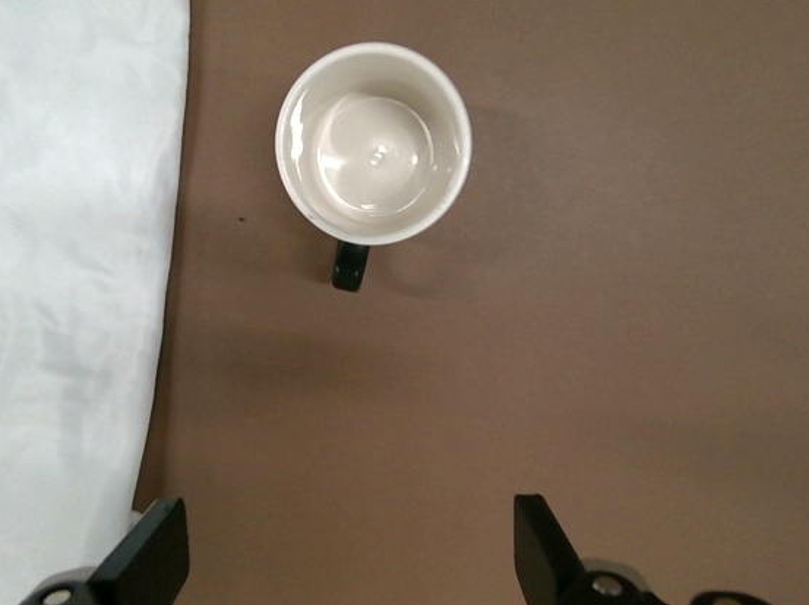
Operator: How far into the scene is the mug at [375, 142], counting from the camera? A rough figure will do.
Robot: The camera sees the mug at [375, 142] at a depth of 35 cm.
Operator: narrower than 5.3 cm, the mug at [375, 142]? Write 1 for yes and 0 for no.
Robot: 0
